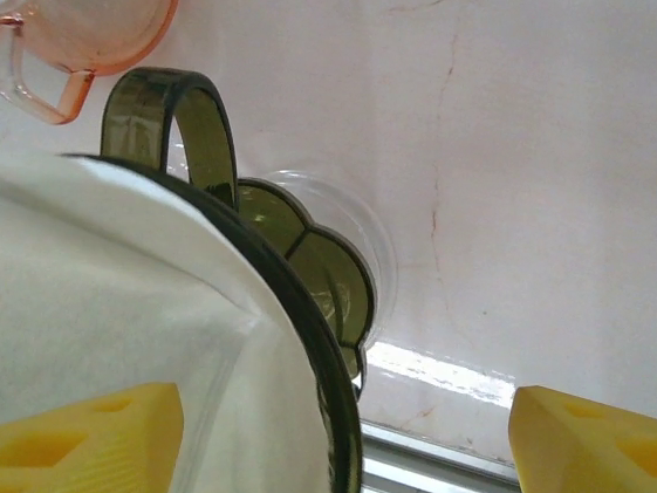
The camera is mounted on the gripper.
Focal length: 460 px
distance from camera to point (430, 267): 24.2 cm
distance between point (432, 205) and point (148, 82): 17.3 cm
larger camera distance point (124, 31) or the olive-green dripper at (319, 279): point (124, 31)
